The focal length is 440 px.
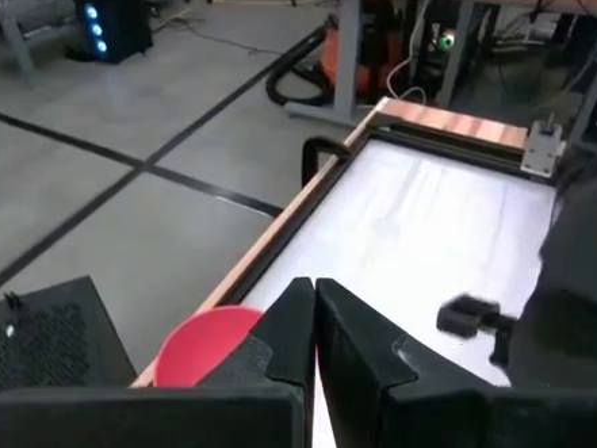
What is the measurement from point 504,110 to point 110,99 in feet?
8.340

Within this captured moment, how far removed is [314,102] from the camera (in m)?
2.806

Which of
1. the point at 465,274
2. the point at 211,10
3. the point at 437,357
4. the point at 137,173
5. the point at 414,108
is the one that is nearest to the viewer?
the point at 437,357

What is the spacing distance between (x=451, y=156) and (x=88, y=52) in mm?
3549

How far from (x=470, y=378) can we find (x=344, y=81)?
2556 millimetres

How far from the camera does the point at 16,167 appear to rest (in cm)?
239.0

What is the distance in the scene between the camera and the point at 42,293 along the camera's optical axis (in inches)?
36.76

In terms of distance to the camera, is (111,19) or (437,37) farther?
(111,19)

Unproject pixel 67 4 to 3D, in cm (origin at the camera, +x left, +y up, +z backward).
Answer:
(182.0, 172.5, -330.7)

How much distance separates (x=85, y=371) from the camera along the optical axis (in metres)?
0.789

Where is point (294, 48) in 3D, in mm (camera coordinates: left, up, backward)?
(39, 1475, -3666)

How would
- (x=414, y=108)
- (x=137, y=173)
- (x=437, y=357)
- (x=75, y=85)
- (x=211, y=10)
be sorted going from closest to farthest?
(x=437, y=357), (x=414, y=108), (x=137, y=173), (x=75, y=85), (x=211, y=10)

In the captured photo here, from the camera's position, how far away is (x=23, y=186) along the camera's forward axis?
2.256 metres

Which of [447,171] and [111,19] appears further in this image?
[111,19]

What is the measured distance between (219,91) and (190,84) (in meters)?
0.264

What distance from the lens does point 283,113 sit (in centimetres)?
282.3

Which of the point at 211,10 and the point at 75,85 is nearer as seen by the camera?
the point at 75,85

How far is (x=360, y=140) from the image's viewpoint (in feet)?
2.955

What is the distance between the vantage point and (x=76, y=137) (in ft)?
8.618

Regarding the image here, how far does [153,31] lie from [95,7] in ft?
3.034

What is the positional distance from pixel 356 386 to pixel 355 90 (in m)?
2.579

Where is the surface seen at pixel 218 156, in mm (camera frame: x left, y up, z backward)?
(453, 381, -2449)

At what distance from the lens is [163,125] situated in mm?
2723
